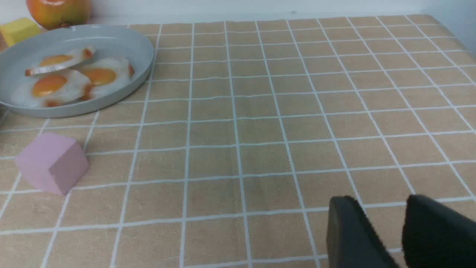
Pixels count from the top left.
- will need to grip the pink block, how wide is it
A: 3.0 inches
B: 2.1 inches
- B
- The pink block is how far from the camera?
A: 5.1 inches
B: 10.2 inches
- B
